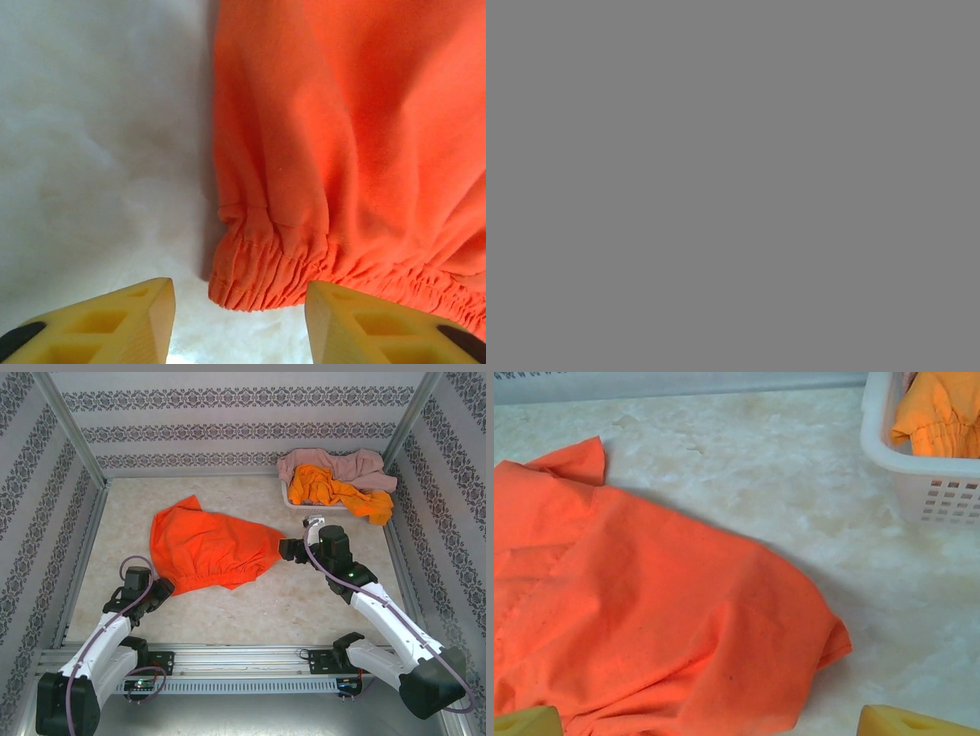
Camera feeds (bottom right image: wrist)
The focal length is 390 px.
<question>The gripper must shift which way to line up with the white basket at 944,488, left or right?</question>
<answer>I'd say right.</answer>
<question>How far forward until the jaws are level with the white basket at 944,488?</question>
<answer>20.0 cm ahead.</answer>
